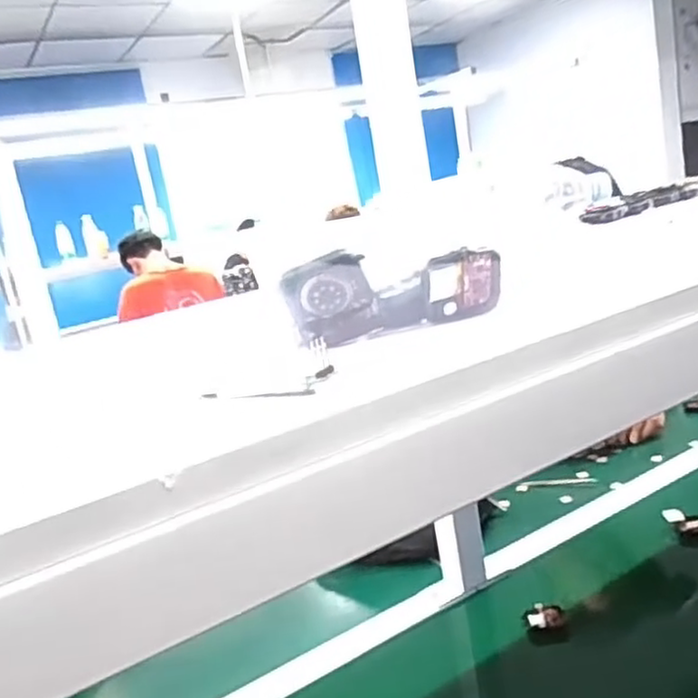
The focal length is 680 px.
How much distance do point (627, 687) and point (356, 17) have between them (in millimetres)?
1178

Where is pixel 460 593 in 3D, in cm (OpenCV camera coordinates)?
(13.5, 29.6, 82.8)

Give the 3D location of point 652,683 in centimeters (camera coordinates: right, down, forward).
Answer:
(53.7, 59.1, 121.4)

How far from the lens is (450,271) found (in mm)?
349

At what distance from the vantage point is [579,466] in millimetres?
1134

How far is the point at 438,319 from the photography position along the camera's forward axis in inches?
14.02

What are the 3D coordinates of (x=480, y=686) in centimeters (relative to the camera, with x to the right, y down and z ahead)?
(16.6, 42.7, 86.4)

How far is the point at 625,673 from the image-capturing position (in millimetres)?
1228

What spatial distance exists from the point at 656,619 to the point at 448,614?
0.619 metres

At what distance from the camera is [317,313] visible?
340 millimetres

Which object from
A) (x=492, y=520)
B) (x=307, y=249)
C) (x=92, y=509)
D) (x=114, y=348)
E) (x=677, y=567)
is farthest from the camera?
(x=677, y=567)

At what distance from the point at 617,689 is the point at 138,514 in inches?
49.81

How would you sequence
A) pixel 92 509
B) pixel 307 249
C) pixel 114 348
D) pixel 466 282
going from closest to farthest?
pixel 92 509
pixel 466 282
pixel 114 348
pixel 307 249

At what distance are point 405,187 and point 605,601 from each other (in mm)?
933

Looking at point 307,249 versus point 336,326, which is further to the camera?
point 307,249

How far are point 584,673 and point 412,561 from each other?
0.573 m

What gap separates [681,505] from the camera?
36.69 inches

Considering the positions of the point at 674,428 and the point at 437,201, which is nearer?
the point at 437,201

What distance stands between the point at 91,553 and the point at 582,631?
49.38 inches

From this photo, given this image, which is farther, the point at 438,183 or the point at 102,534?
the point at 438,183

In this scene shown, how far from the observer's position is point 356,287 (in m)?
0.338

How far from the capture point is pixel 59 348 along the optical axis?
48.8cm

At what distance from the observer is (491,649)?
869mm
